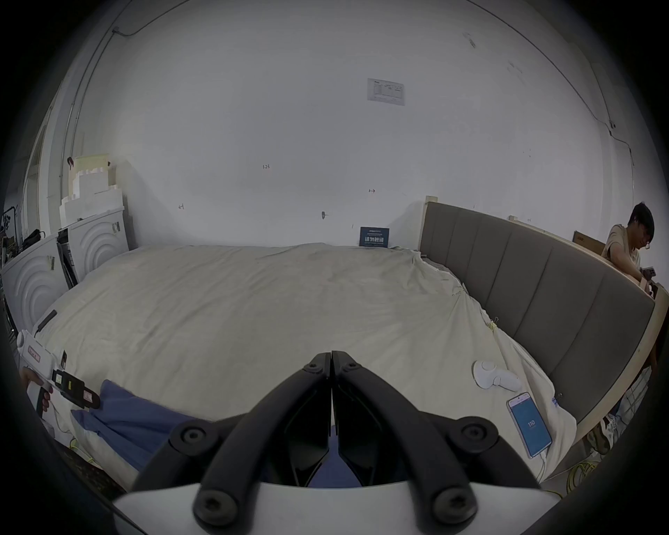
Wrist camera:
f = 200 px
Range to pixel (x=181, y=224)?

109.2 centimetres

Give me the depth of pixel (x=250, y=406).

27.5 centimetres

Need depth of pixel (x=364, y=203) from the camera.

110.5 centimetres

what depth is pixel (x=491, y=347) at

37.4 centimetres

